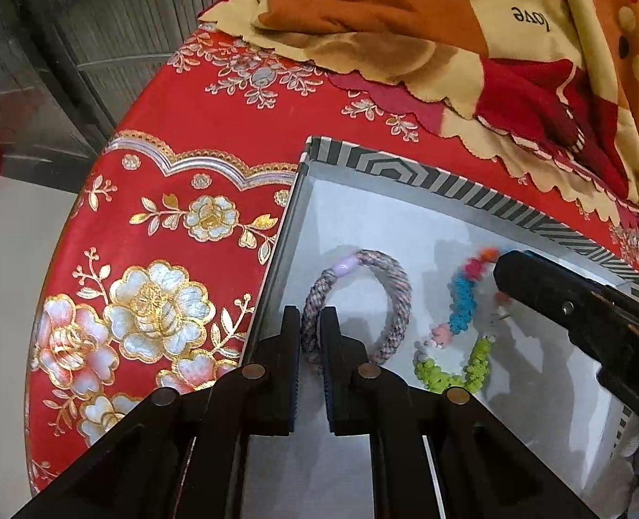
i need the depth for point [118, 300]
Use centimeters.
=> About 13.1 cm.
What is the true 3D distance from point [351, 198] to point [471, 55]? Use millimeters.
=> 184 mm
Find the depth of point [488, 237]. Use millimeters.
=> Maybe 163 mm.
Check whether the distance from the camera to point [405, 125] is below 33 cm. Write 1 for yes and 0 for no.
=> 1
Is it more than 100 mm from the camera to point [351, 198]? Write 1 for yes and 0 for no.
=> 1
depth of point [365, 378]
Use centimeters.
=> Maybe 7.9 cm.
